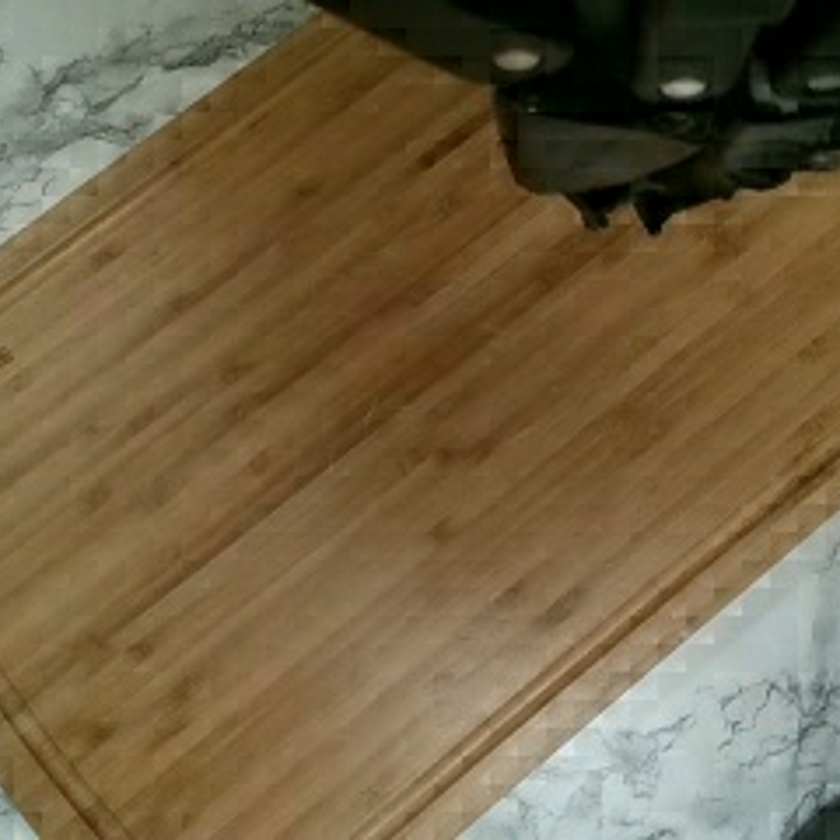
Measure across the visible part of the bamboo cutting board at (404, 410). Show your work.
Real span ≈ 29.4 cm
Edges: (182, 114), (617, 694)
Apparent span = √((617 - 182)² + (694 - 114)²) = 725 px
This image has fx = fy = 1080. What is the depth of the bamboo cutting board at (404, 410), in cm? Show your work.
Distance from the camera = focal length × real span / apparent span = 1080 × 29.4 / 725 = 43.8 cm
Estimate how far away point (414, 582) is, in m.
0.412
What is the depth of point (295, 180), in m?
0.447
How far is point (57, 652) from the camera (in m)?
0.414
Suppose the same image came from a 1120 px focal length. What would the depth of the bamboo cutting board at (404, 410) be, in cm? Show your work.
Distance from the camera = focal length × real span / apparent span = 1120 × 29.4 / 725 = 45.4 cm
